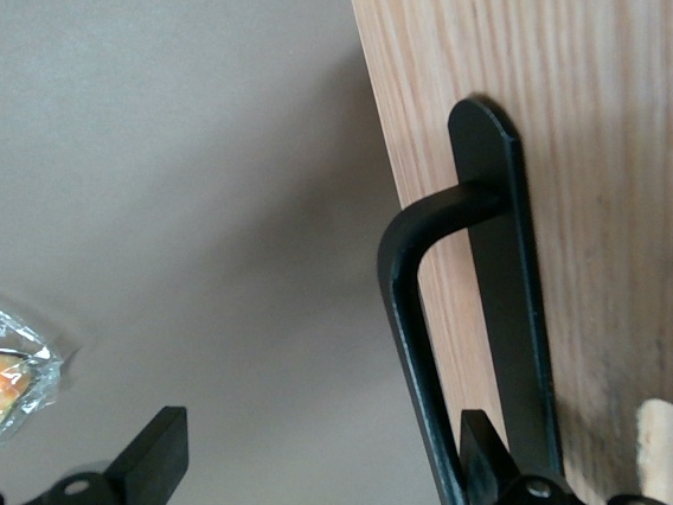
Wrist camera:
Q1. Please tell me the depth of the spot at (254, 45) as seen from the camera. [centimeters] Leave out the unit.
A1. 31.2

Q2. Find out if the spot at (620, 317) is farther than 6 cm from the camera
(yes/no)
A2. yes

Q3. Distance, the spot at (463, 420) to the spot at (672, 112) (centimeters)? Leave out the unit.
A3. 9.7

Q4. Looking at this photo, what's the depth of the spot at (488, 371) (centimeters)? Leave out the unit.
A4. 16.8

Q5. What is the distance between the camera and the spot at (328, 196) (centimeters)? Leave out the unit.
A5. 35.9

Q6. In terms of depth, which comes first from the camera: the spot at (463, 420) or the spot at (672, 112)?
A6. spot at (672, 112)

